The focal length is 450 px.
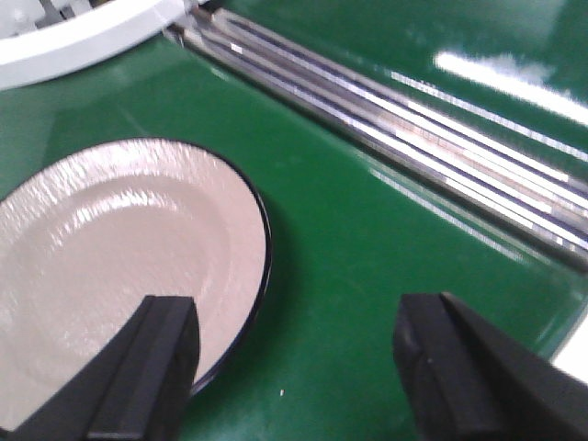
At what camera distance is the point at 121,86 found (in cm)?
48.1

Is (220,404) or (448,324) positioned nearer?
(448,324)

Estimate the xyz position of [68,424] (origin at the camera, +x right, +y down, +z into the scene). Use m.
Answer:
(-0.035, 0.034, 0.072)

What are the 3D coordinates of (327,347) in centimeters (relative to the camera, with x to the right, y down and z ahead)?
(2.3, 9.4, 30.6)

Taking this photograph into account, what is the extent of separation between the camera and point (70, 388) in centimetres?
8.0

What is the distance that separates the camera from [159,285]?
0.326m

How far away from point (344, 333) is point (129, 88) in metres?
0.341

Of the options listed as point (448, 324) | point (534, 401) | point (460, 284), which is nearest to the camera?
point (534, 401)

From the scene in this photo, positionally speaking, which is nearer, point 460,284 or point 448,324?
point 448,324

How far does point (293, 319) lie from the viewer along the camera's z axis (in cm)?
32.0

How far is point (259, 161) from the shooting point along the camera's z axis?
0.406 metres

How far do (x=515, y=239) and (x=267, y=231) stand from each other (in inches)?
7.50

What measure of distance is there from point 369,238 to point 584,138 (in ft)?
0.695

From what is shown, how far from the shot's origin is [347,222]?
14.20 inches

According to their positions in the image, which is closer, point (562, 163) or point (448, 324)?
point (448, 324)

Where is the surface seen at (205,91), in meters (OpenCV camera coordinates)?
(-0.091, -0.121, 0.467)

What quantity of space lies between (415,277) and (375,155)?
126 millimetres

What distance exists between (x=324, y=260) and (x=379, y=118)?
160 millimetres

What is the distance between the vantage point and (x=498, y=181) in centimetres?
37.8

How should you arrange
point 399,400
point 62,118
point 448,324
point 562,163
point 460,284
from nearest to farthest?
1. point 448,324
2. point 399,400
3. point 460,284
4. point 562,163
5. point 62,118

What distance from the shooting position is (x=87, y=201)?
14.21 inches

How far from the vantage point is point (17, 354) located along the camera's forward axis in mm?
298

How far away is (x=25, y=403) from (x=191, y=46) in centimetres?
39.1
